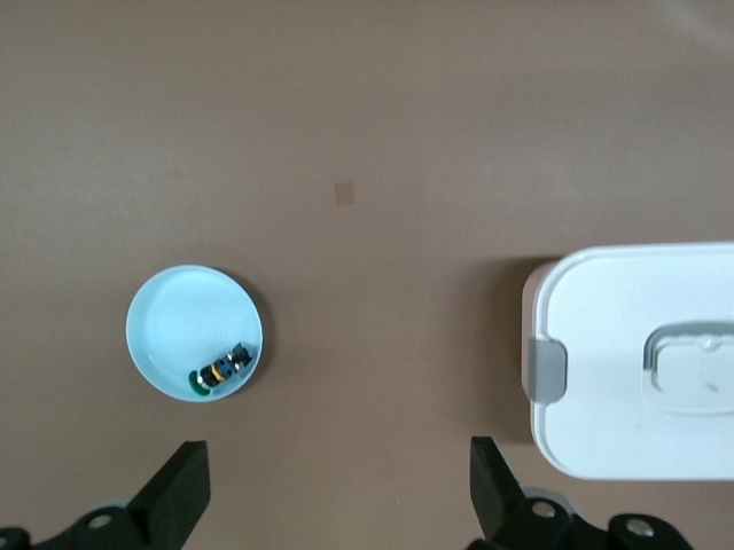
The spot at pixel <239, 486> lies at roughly 63.0 cm from the camera.
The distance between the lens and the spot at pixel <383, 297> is 59.0 cm.
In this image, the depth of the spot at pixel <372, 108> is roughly 56.2 cm.
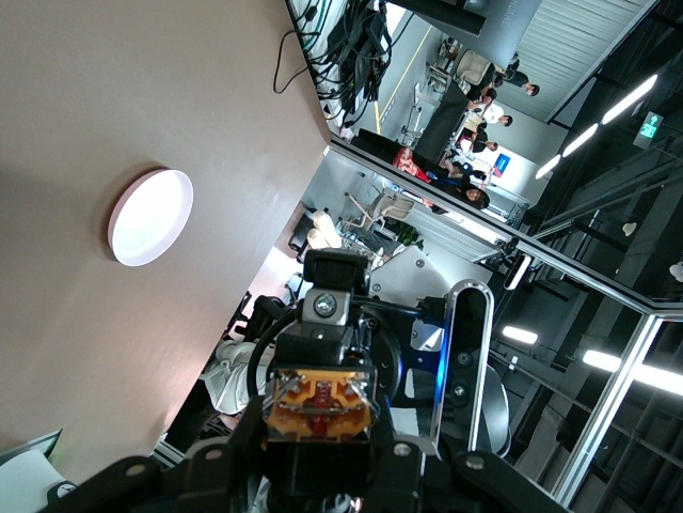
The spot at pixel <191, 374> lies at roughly 126.2 cm from the camera.
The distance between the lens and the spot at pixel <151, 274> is 80.2 cm.
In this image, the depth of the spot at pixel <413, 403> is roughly 29.6 cm.
